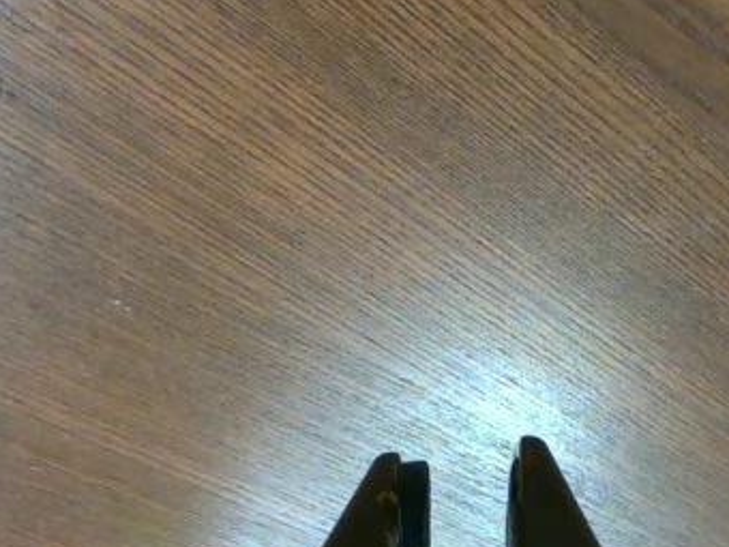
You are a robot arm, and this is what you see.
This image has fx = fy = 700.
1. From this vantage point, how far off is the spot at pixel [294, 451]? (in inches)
The depth is 8 in.
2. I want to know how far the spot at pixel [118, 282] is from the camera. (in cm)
The depth is 18 cm.
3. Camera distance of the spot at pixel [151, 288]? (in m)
Its depth is about 0.18 m.
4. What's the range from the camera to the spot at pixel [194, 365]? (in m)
The depth is 0.19 m.
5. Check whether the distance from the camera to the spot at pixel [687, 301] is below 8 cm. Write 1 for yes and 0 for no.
0
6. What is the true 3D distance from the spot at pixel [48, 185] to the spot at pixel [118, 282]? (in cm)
3 cm
